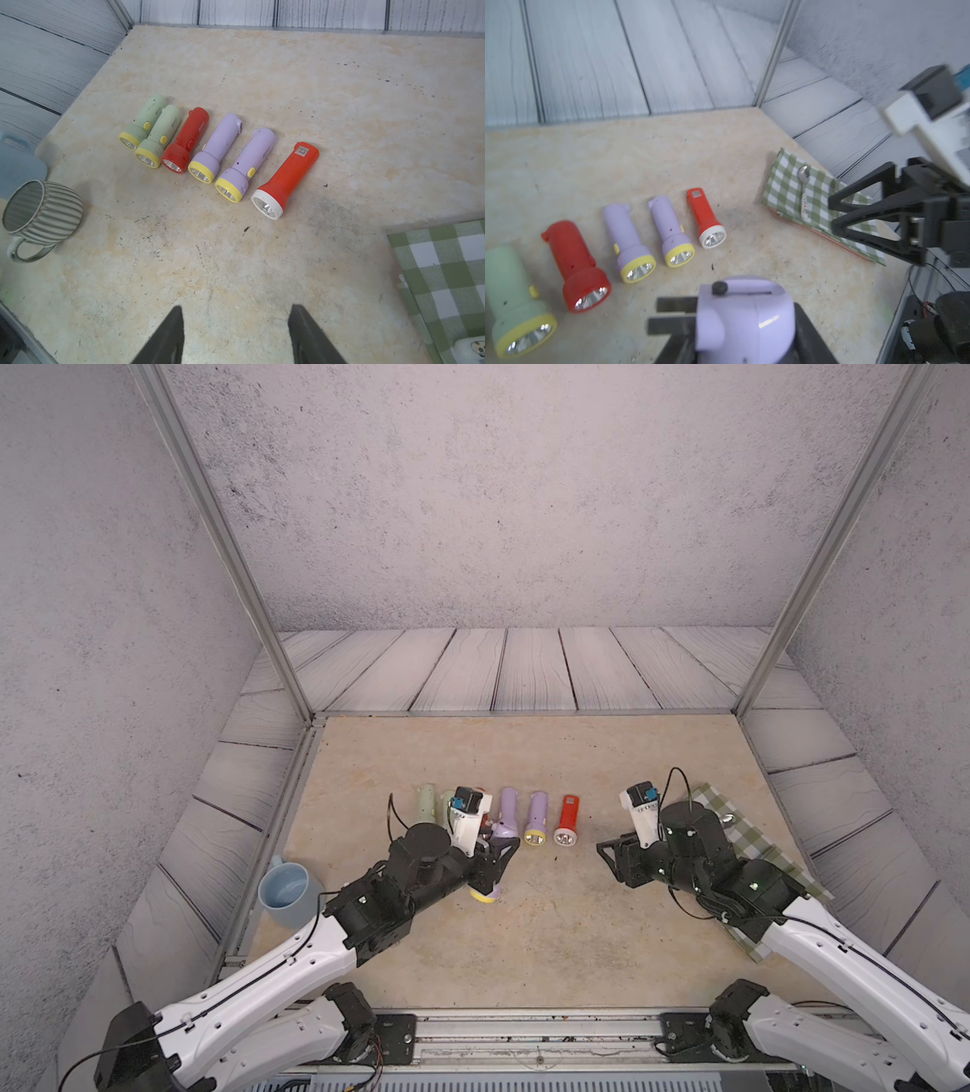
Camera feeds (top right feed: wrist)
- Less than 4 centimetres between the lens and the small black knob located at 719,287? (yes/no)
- no
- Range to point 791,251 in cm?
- roughly 41 centimetres
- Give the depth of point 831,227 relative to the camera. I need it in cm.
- roughly 20 centimetres
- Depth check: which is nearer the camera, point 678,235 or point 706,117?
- point 678,235
